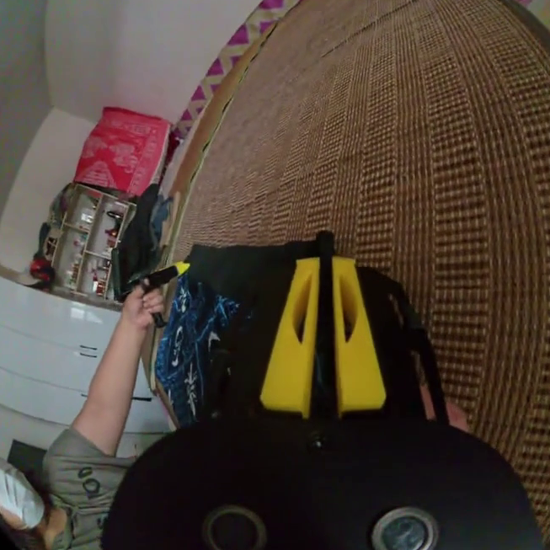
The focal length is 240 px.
the point at (261, 68) z-depth: 26.6 inches
depth at the point at (269, 157): 14.1 inches
the point at (359, 112) range from camera: 8.3 inches
straight-line distance the point at (359, 112) to the point at (409, 89): 2.5 inches
